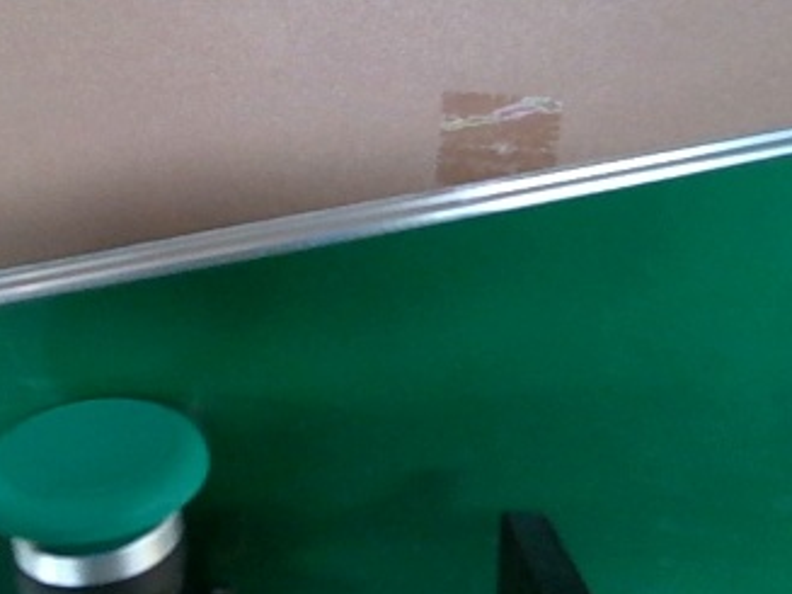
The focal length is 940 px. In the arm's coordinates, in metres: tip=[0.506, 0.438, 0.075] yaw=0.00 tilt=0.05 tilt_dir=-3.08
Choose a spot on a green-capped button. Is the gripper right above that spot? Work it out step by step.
Green-capped button: at (90, 515)
Spot straight below the gripper: (238, 510)
Offset right in the picture ≈ -0.021 m
Offset up in the picture ≈ 0.011 m
Picture right, in the arm's axes = (cos(yaw), sin(yaw)) = (cos(0.00), sin(0.00)) = (1.000, 0.000)
Picture up, in the arm's axes = (-sin(yaw), cos(yaw)) = (0.000, 1.000)
Move = offset right × picture right + offset up × picture up = -0.021 × (1.000, 0.000) + 0.011 × (0.000, 1.000) = (-0.021, 0.011) m
Target = tip + move = (0.506, 0.438) + (-0.021, 0.011) = (0.485, 0.449) m
Distance to move = √((-0.021)² + 0.011²) = 0.024 m
Lined up (within 0.02 m)? 0.024 ≥ 0.02, so no
